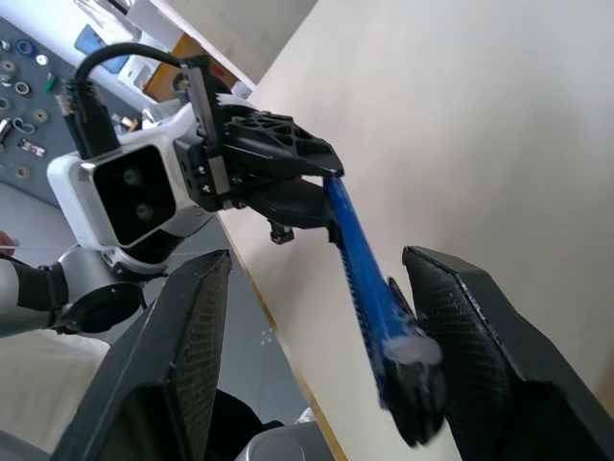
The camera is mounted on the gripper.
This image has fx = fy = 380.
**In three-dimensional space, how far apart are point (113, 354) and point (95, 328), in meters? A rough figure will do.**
approx. 0.33 m

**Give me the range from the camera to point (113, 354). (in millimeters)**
approx. 61 mm

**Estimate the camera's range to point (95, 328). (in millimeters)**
approx. 341 mm

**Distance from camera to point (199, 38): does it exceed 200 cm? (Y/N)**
N

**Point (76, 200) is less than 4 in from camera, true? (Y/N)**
N

